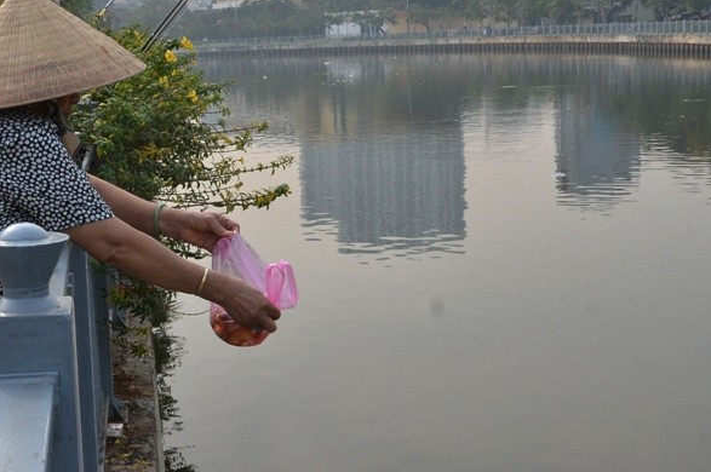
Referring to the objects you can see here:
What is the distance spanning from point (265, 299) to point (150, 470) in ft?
5.43

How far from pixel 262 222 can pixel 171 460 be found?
6.92 metres

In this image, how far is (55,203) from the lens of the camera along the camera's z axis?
2245 millimetres

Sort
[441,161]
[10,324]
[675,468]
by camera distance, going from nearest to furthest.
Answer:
[10,324], [675,468], [441,161]

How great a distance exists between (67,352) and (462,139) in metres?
20.6

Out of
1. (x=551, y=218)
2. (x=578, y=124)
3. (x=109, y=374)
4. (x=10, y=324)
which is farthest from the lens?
(x=578, y=124)

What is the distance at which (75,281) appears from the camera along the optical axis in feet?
9.80

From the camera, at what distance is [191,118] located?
6172 millimetres

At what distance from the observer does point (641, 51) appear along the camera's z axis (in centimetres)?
6351

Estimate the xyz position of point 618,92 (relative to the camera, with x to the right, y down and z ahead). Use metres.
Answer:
(6.75, -3.69, 34.05)

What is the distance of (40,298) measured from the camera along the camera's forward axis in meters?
1.73

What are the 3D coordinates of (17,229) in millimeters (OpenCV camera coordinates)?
(-426, -8, 1662)

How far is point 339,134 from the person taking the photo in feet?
78.6

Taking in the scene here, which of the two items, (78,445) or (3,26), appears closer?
(78,445)

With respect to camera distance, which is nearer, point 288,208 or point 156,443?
point 156,443

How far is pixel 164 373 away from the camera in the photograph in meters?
8.07

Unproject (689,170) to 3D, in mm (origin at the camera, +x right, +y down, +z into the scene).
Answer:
(4224, -834, 16774)

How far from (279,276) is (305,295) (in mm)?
7095

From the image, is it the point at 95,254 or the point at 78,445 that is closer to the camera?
the point at 78,445

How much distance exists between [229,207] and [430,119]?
847 inches

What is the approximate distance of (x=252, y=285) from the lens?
2.91 metres

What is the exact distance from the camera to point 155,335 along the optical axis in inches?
344

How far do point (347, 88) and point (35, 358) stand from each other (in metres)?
42.0
